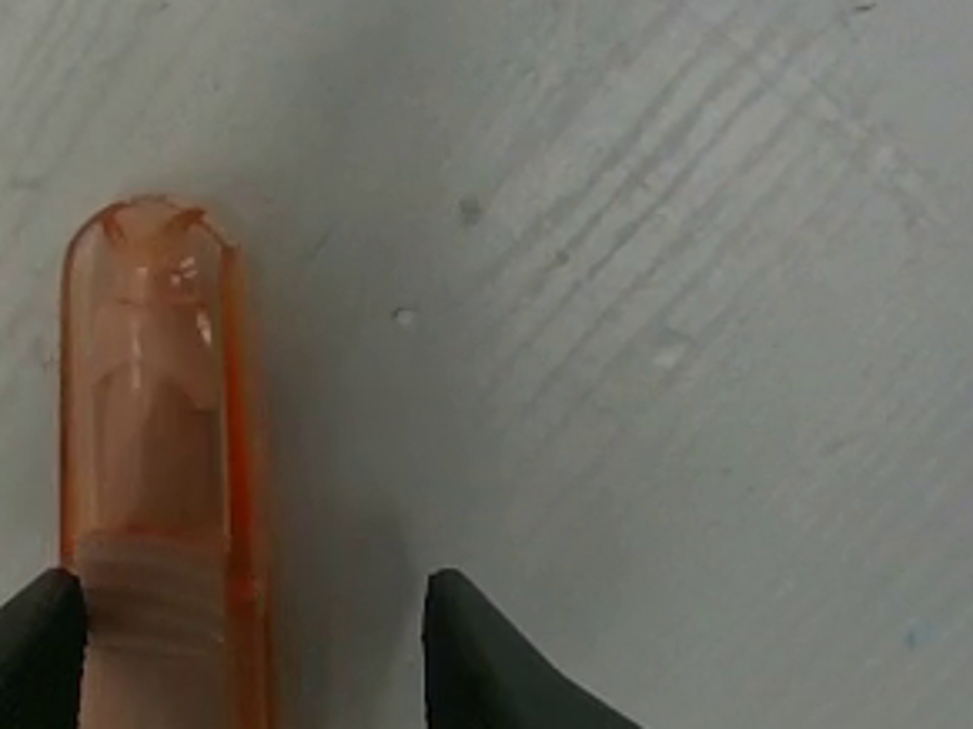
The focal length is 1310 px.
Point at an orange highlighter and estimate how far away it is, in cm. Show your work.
Pixel: (168, 429)
Edges: (61, 551), (268, 546)
Span in pixels = √((268 − 61)² + (551 − 546)²) = 207 px
Real span ≈ 2.4 cm
Distance = focal length × real span ÷ span in pixels = 1310 × 2.4 ÷ 207 = 15.2 cm
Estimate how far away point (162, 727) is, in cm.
15.3
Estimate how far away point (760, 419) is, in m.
0.153
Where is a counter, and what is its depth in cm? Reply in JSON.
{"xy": [827, 128], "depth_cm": 14.3}
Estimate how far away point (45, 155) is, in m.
0.144
